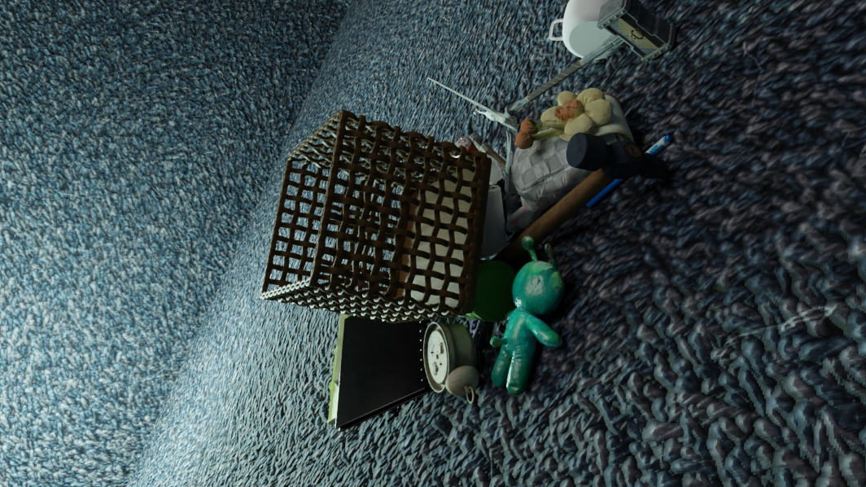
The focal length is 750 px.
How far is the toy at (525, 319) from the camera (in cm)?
92.5
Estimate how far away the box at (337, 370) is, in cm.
135.8
